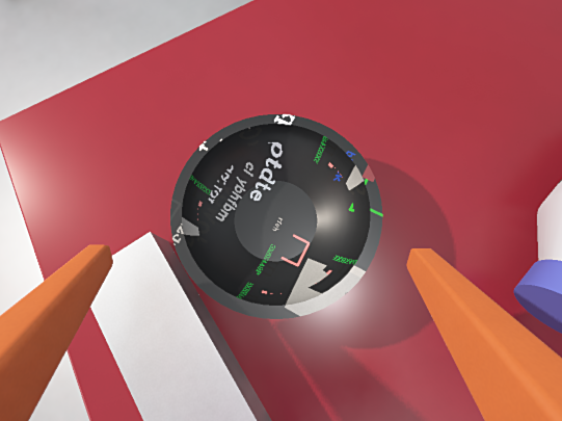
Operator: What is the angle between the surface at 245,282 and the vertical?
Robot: 43°
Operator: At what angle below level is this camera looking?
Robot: 75°
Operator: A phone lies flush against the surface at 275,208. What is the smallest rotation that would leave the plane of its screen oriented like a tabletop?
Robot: 0°
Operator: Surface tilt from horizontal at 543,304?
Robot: 90°
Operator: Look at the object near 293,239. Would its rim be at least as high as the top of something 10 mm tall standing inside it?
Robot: yes
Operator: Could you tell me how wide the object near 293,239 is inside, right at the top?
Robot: 79 mm
